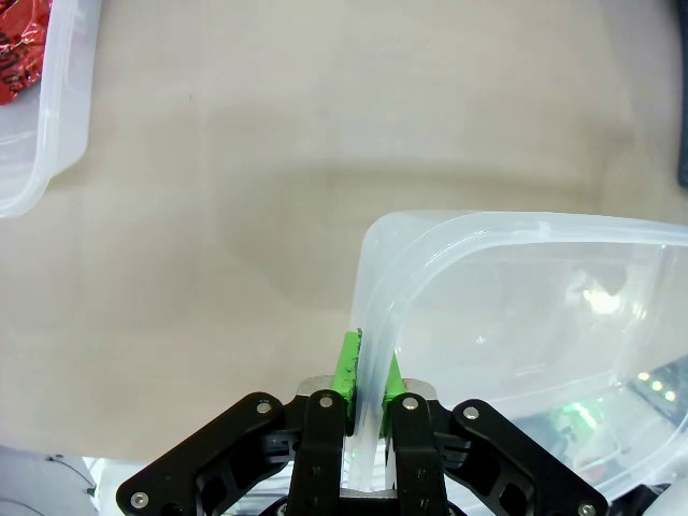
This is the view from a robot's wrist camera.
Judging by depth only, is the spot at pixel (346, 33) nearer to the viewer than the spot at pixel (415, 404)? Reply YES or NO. NO
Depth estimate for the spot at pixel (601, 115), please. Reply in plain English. By my estimate, the spot at pixel (601, 115) is 31.2 cm from the camera.
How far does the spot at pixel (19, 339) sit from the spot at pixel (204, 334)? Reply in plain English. From the spot at pixel (204, 334) to the spot at pixel (19, 339) it is 19.1 cm.
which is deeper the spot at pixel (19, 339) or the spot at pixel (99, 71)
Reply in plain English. Of the spot at pixel (19, 339) and the spot at pixel (99, 71), the more remote from the camera is the spot at pixel (19, 339).
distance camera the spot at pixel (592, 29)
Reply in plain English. From the lens, the spot at pixel (592, 29) is about 28.2 cm away.
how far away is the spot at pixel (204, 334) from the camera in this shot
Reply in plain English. The distance from the camera to the spot at pixel (204, 334) comes out to 30.4 cm.
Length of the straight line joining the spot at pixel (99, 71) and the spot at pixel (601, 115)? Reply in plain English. The vector from the spot at pixel (99, 71) to the spot at pixel (601, 115) has a length of 44.9 cm.
